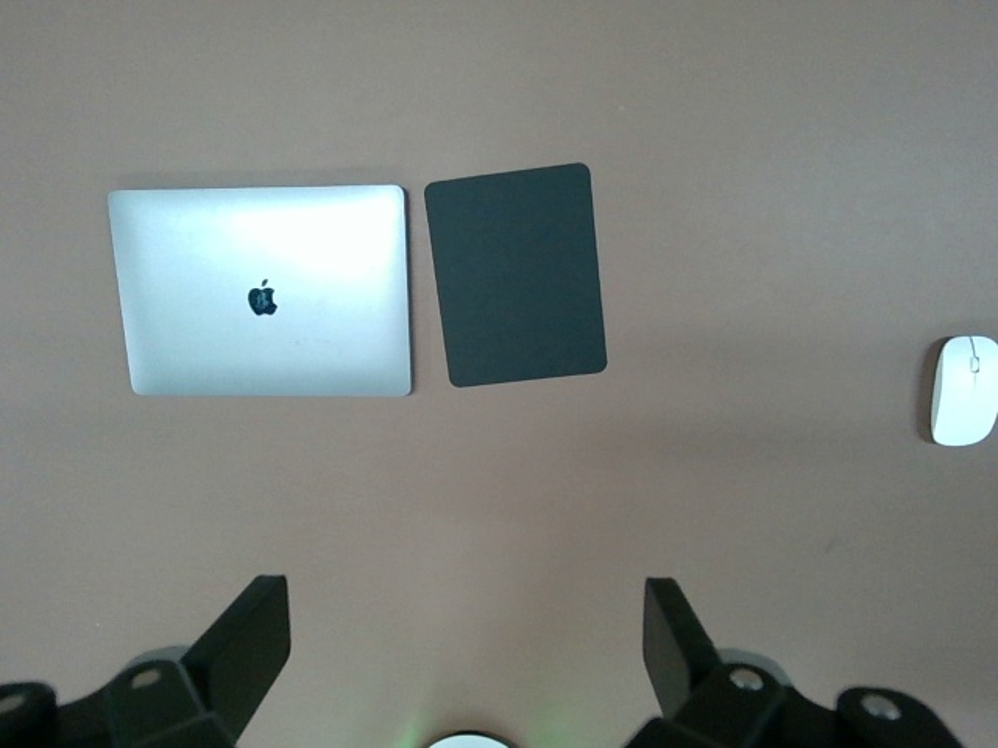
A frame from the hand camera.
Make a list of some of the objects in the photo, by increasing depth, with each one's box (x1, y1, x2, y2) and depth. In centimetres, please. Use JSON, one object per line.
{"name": "white computer mouse", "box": [931, 335, 998, 446], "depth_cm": 59.6}
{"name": "black mouse pad", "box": [426, 164, 607, 386], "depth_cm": 60.8}
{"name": "silver laptop", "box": [109, 185, 412, 396], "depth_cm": 61.8}

